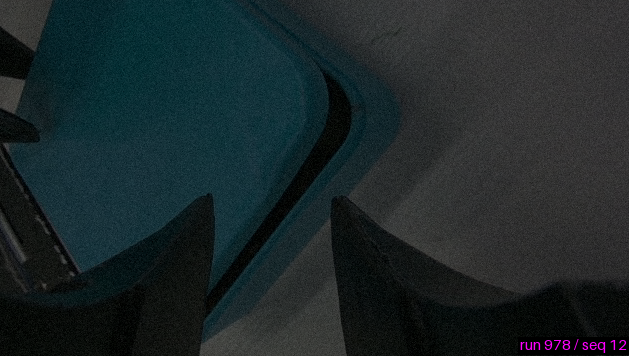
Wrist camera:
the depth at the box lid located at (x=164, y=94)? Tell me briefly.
Looks like 7.9 in.
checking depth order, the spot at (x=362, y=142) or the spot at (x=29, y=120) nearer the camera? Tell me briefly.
That would be the spot at (x=362, y=142).
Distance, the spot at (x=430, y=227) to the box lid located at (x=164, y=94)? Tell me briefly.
5.8 in or so.
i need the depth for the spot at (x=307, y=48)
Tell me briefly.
I'd say 7.3 in.
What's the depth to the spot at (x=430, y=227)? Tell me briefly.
About 8.8 in.
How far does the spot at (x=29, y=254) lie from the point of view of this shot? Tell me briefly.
I'd estimate 15.2 in.
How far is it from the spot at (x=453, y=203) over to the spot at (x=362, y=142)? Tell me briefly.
Roughly 2.4 in.
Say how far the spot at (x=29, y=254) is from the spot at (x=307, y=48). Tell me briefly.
About 14.1 in.
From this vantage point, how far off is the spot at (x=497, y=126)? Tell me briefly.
Estimated at 8.0 in.
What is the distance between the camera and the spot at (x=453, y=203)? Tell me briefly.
Close to 8.5 in.
